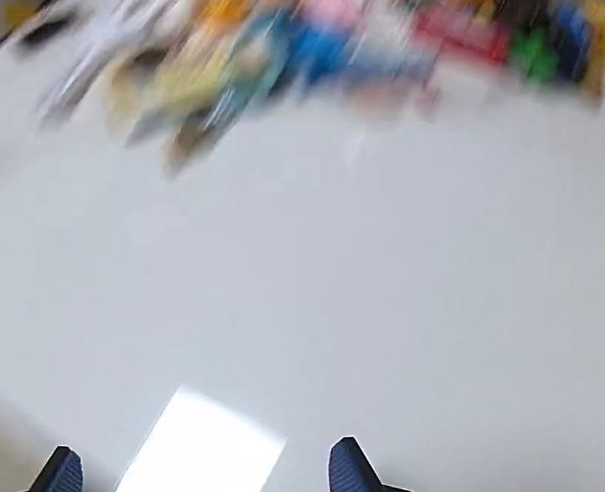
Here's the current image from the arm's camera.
The depth of the surface at x=511, y=423 is 15.6 cm.
Of the pair the surface at x=542, y=482 and the surface at x=240, y=156, the one farther out is the surface at x=240, y=156.
As far as I can tell, the surface at x=375, y=120 is 26.7 cm from the camera.
The estimated depth of the surface at x=349, y=97 from the camera is 28.3 cm.
The photo places the surface at x=88, y=127 at a depth of 29.2 cm.
Between the surface at x=349, y=97 and the surface at x=375, y=120, the distance is 2.8 cm.
The z-distance from the camera to the surface at x=141, y=262 is 21.2 cm.
Between the surface at x=88, y=127 and the surface at x=511, y=423, the distance is 30.9 cm.
